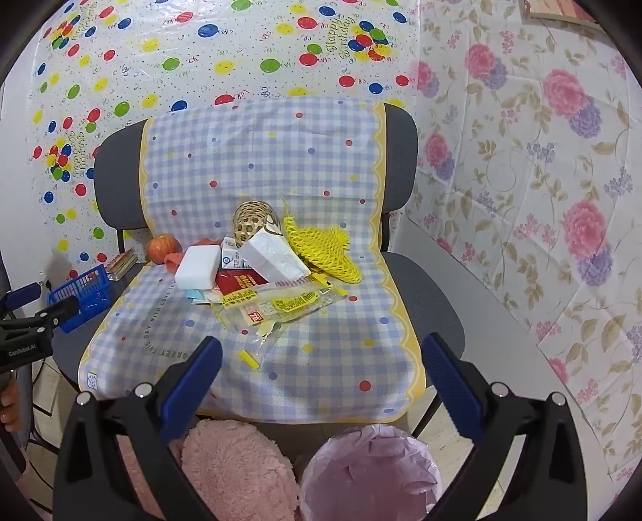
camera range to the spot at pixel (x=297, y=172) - 501 mm
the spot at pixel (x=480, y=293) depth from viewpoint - 566 mm
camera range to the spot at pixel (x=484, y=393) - 62 mm
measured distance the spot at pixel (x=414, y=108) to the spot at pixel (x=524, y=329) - 730 mm
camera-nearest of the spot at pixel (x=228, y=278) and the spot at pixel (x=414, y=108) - the spot at pixel (x=228, y=278)
